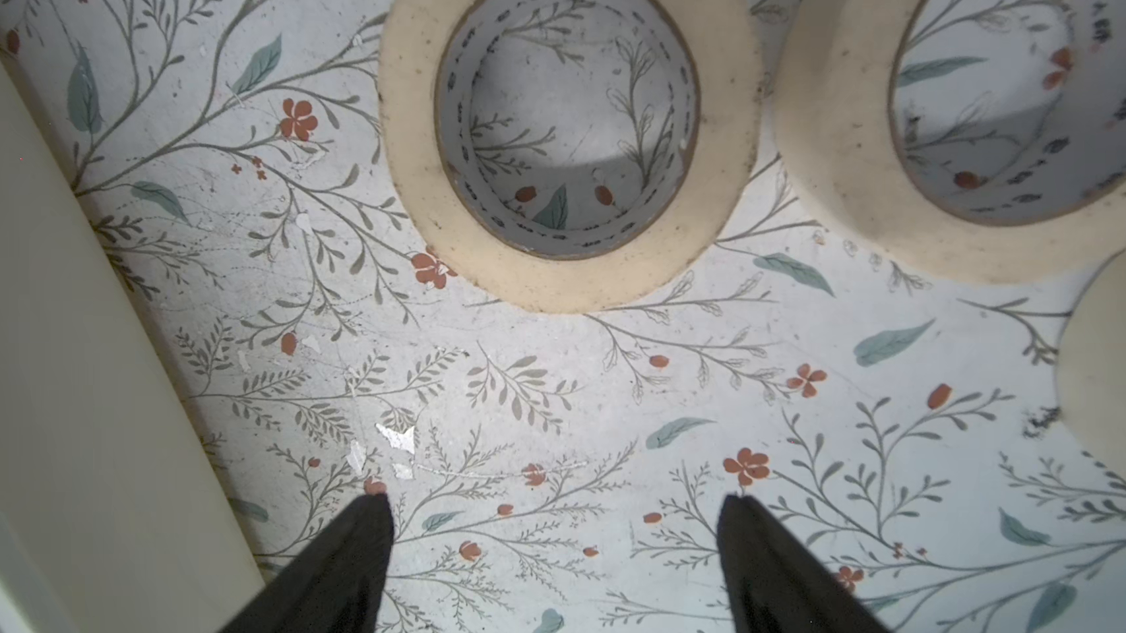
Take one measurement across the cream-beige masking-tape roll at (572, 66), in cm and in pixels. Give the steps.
Physical size ~ 11.5 cm
Edges: (380, 95), (759, 95)
Size in pixels = 759 - 380 = 379 px
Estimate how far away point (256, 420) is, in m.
0.219
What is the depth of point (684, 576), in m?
0.224
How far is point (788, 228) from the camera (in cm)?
17.4
